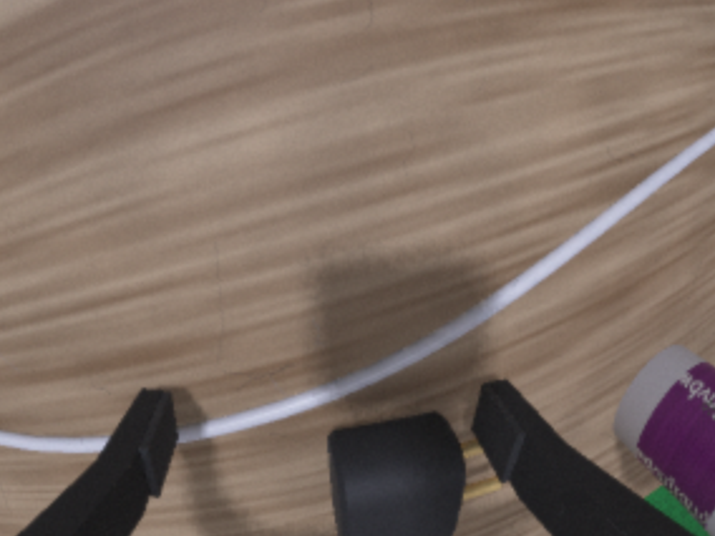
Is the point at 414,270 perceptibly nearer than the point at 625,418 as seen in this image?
Yes

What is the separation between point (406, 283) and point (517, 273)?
0.030 meters

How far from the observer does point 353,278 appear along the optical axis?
0.098 metres

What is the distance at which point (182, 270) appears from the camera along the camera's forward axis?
0.292ft

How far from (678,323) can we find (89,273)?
0.612 ft

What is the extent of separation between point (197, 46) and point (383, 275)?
6.3cm

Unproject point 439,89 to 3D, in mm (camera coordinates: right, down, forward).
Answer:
(18, -37, 87)

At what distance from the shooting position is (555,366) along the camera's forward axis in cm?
12.2

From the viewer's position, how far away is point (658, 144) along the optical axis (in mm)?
106

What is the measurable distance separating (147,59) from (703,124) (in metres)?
0.162

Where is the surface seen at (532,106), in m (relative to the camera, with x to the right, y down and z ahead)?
(0.042, -0.036, 0.093)

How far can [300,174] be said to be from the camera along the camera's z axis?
87 millimetres

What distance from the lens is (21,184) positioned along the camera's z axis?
0.244ft

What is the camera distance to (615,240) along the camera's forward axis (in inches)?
4.42

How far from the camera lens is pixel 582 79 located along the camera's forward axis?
9.4 centimetres

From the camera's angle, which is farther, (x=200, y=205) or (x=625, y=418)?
(x=625, y=418)
